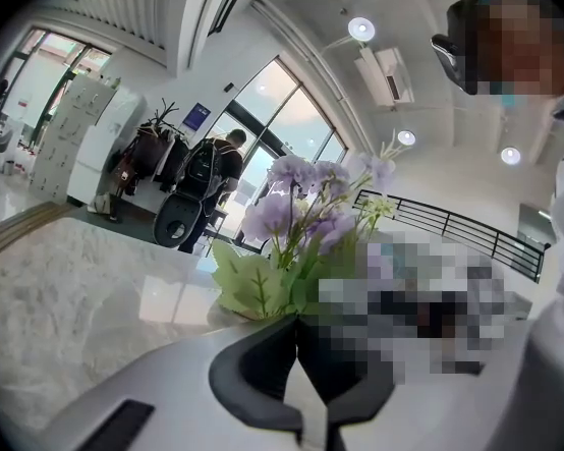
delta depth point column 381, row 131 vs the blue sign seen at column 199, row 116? Looks like 220 centimetres.
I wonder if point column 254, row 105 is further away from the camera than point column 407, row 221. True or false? false
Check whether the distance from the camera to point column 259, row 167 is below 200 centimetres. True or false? false
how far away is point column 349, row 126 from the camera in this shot It's roughly 402 centimetres from the lens.
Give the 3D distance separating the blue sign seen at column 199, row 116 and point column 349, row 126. About 403 centimetres.
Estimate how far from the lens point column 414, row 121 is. Approximately 324 centimetres.
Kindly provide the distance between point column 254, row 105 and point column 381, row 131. I'd say 439 centimetres.
